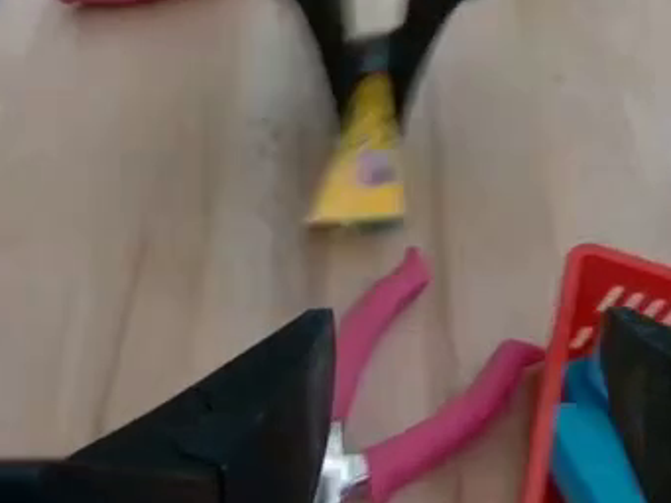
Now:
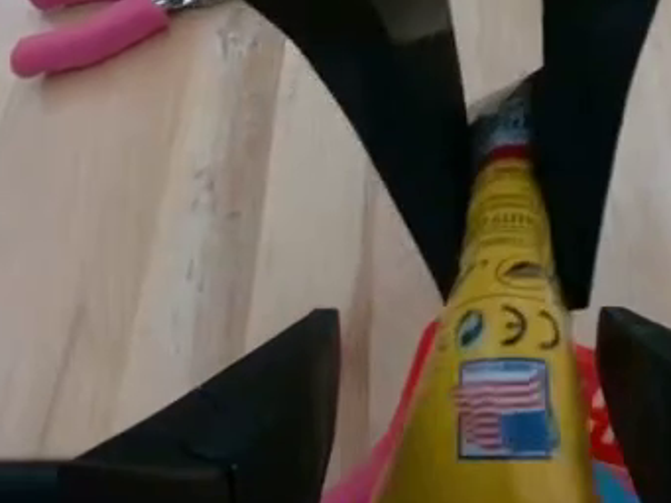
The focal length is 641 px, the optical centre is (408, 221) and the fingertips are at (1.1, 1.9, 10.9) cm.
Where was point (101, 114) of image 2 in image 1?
[148, 53]
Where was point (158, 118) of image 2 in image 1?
[214, 67]
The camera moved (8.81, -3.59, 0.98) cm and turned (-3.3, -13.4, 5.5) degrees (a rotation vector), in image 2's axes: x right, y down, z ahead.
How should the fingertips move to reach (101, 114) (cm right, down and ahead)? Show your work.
Same point in image 1: (148, 53)
Lens distortion: small
Corrected for the turn = (148, 53) rotated by (3.3, 13.4, -5.5) degrees = (292, 43)
Parallax in x = 292 - 101 = 191 px
Pixels from centre = 292 - 408 = -116 px
Depth = (focal length * move right - pixels from centre * move ahead) / parallax = (641 * 8.81 - (-116) * 0.98) / 191 = (5647.21 - (-113.68)) / 191 = 5760.89 / 191 = 30.2 cm
Right of the camera = (x - centre x) * depth / focal length = (101 - 408) * 30.2 / 641 = -14.5 cm
Down from the camera = (y - centre y) * depth / focal length = (114 - 221) * 30.2 / 641 = -5.0 cm
Offset = (right, down, depth) - fingertips = (-14.5, -5.0, 30.2) - (1.1, 1.9, 10.9) = (-15.6, -6.9, 19.3) cm
Between the fingers? no
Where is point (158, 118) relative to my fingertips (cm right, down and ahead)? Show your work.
Same point in image 1: (214, 67)
Lens distortion: small
Corrected for the turn = (214, 67) rotated by (3.3, 13.4, -5.5) degrees = (353, 47)
Parallax in x = 353 - 158 = 195 px
Pixels from centre = 353 - 408 = -55 px
Depth = (focal length * move right - pixels from centre * move ahead) / parallax = (641 * 8.81 - (-55) * 0.98) / 195 = (5647.21 - (-53.9)) / 195 = 5701.11 / 195 = 29.2 cm
Right of the camera = (x - centre x) * depth / focal length = (158 - 408) * 29.2 / 641 = -11.4 cm
Down from the camera = (y - centre y) * depth / focal length = (118 - 221) * 29.2 / 641 = -4.7 cm
Offset = (right, down, depth) - fingertips = (-11.4, -4.7, 29.2) - (1.1, 1.9, 10.9) = (-12.5, -6.6, 18.3) cm
Between the fingers? no
